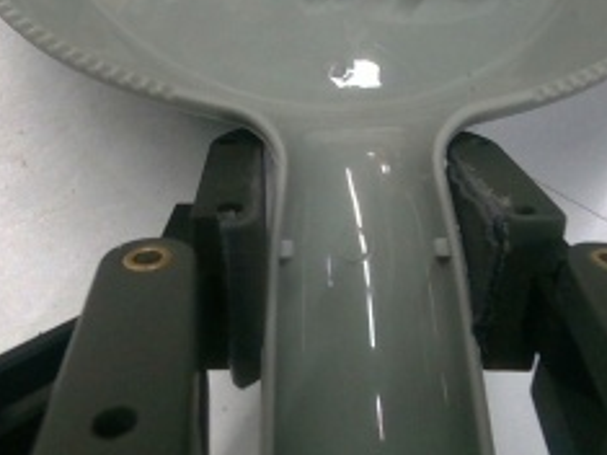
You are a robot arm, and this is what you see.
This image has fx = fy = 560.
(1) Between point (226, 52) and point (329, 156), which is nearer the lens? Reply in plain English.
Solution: Should be point (329, 156).
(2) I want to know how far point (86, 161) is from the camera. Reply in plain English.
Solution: Around 13.2 cm.
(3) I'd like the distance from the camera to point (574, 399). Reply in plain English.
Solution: The depth is 6.9 cm.
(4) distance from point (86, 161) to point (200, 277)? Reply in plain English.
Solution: Just about 7.3 cm.
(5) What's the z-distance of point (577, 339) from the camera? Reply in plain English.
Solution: 6.7 cm.
